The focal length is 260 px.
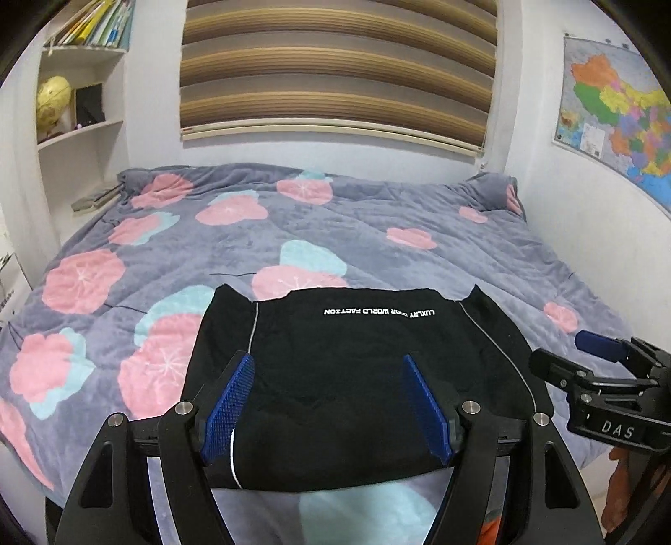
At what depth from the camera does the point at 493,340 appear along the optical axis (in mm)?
405

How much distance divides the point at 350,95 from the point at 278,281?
2.574 feet

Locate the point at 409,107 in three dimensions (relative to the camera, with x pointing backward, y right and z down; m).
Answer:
(-0.840, 0.323, -0.730)

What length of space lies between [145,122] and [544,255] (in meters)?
1.640

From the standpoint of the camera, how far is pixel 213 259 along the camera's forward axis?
22.01 inches

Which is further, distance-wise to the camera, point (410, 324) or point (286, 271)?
point (286, 271)

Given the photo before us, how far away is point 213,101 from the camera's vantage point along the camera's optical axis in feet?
2.390

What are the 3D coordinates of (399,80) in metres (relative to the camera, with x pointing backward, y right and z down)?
(-0.760, 0.272, -0.813)

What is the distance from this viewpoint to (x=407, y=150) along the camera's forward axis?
3.242 feet

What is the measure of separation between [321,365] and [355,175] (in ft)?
3.053

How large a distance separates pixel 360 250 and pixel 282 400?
47.2 centimetres

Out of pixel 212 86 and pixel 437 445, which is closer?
pixel 437 445

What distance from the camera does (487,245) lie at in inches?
29.20

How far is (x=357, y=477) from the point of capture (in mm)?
221

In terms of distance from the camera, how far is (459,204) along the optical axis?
0.953m

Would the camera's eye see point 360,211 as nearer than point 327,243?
No

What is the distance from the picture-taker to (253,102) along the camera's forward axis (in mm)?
766

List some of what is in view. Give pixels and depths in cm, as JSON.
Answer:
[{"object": "folded black garment", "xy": [357, 378], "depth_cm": 31.1}, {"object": "striped blind", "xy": [336, 71], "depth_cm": 72.8}, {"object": "floral quilt", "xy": [378, 235], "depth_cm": 72.5}, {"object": "bed", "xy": [483, 252], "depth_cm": 71.1}]
